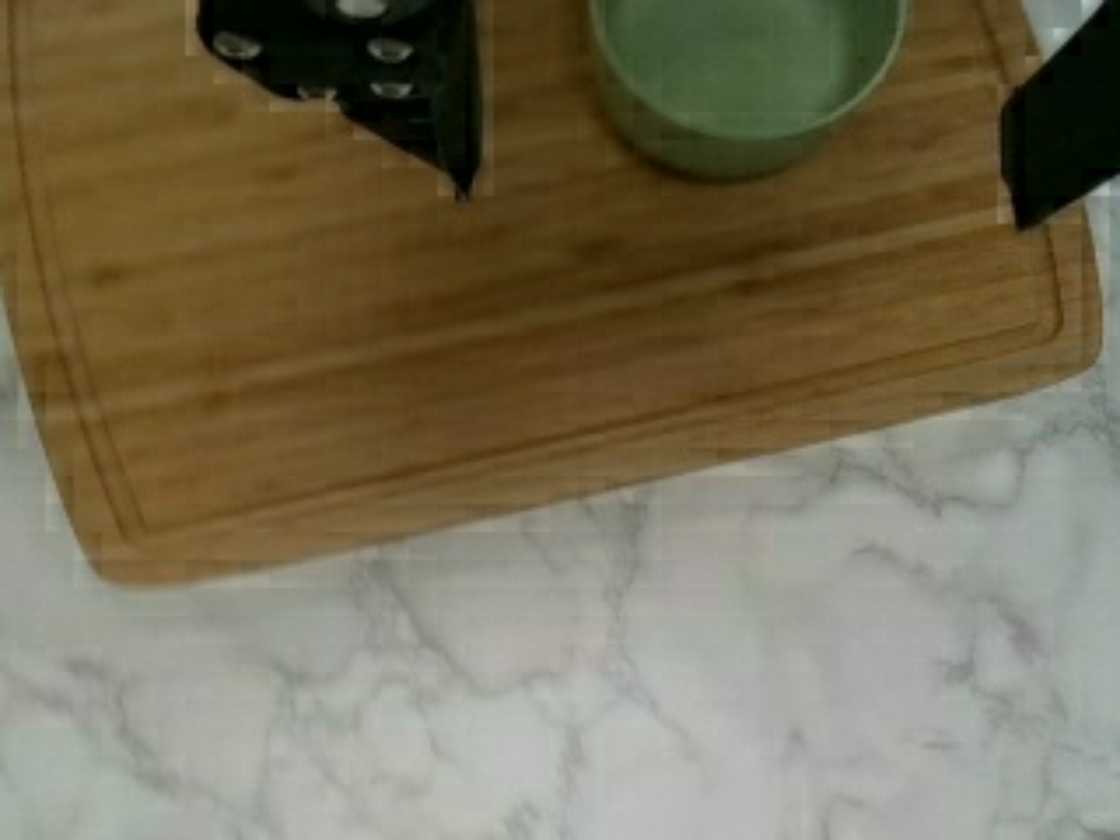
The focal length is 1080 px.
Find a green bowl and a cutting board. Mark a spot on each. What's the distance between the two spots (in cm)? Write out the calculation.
Green bowl: pixel (743, 68), depth: about 44.1 cm
Cutting board: pixel (537, 351), depth: about 42.0 cm
Gap in the image plane: about 14.4 cm
Depth gap = 44.1 - 42.0 = 2.1 cm
Total distance = sqrt(gap in the image plane^2 + depth gap^2) = sqrt(14.4^2 + 2.1^2) = 14.6 cm
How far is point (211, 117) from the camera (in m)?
0.433
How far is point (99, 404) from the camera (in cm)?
41.1
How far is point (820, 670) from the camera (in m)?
0.420
